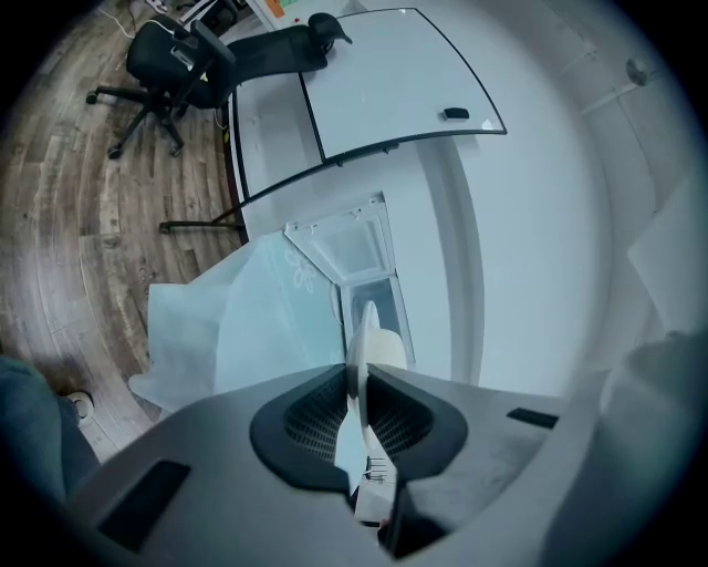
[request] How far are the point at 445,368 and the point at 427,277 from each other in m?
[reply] 0.721
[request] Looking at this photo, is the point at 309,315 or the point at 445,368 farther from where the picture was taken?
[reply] point at 445,368
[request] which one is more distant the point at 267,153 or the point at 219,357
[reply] point at 267,153
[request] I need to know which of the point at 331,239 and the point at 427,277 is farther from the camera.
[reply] point at 427,277
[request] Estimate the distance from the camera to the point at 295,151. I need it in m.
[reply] 0.878
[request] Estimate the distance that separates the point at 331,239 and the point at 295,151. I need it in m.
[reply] 0.919
